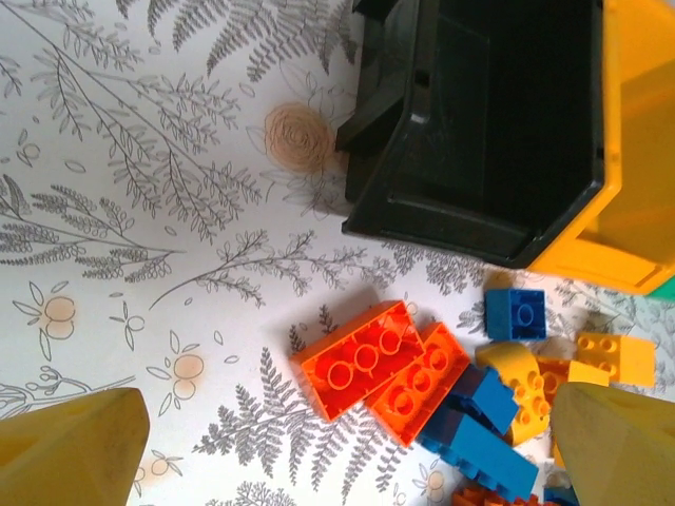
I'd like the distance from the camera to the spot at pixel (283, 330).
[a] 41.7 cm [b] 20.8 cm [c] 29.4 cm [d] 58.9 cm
b
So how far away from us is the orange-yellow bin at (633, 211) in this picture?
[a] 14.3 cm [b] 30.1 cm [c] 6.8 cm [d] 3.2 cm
b
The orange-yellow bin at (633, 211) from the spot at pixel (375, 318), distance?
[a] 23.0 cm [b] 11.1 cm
a
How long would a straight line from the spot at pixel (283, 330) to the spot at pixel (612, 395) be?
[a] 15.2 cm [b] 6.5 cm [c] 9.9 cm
a
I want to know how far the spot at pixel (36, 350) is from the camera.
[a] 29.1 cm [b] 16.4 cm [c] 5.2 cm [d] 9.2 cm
b
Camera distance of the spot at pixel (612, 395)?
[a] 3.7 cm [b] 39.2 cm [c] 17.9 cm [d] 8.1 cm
d
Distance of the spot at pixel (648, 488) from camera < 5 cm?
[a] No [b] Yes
a
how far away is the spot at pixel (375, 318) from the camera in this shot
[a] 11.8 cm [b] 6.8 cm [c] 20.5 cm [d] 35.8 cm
c
